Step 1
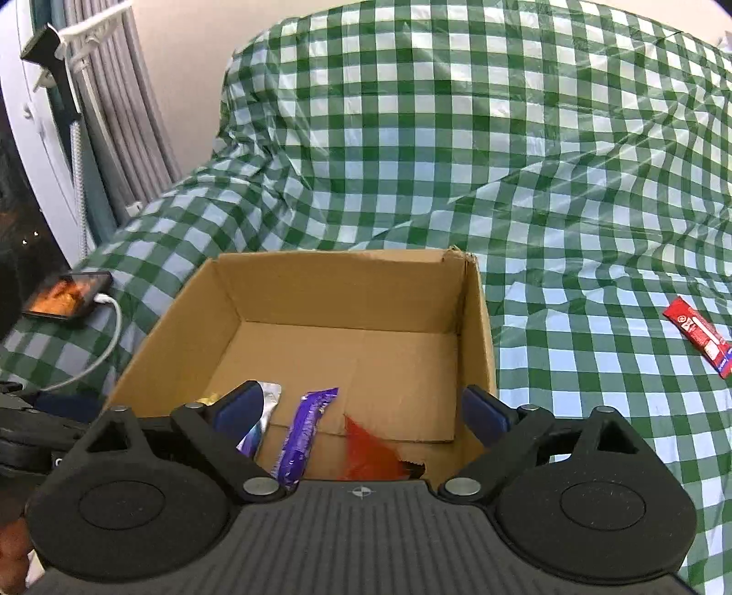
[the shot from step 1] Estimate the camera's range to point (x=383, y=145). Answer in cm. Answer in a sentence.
The depth is 51.3 centimeters.

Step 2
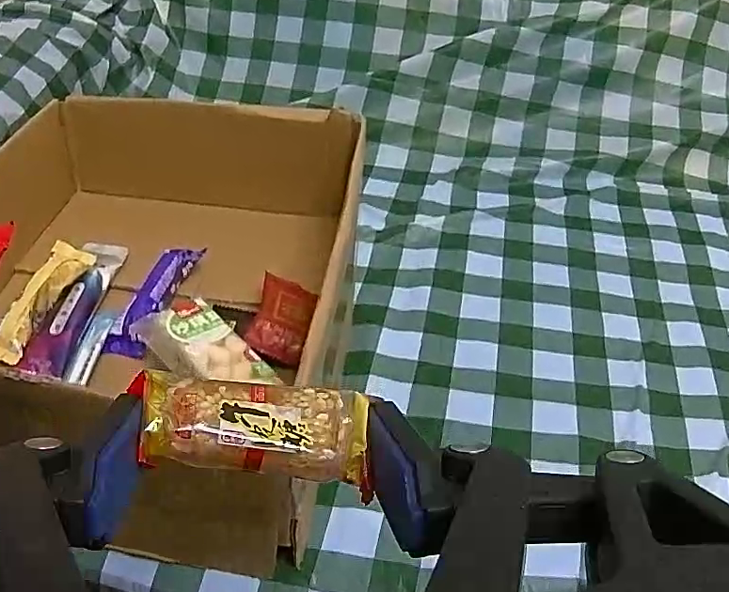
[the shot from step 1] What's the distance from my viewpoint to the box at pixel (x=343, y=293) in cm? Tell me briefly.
Somewhere near 34.7 centimeters.

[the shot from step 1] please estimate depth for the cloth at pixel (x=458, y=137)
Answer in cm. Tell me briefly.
Looks like 47.3 centimeters.

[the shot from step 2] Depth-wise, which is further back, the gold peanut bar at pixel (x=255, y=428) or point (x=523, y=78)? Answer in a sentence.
It would be point (x=523, y=78).

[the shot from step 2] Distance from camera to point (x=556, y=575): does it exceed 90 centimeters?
no

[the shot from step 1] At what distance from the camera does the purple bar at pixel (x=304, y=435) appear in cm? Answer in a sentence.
It's roughly 26.2 centimeters from the lens.

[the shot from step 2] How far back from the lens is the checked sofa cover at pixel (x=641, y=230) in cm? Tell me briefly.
Depth: 65.2 centimeters.

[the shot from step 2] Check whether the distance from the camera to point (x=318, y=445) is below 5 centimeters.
no

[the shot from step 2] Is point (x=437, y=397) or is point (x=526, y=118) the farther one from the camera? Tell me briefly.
Point (x=526, y=118).

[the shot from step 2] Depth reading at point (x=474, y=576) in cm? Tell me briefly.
Roughly 6.8 centimeters from the viewpoint.

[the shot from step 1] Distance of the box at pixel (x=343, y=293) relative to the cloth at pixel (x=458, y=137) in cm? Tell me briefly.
Close to 32.5 centimeters.

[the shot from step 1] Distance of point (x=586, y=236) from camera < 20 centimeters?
no

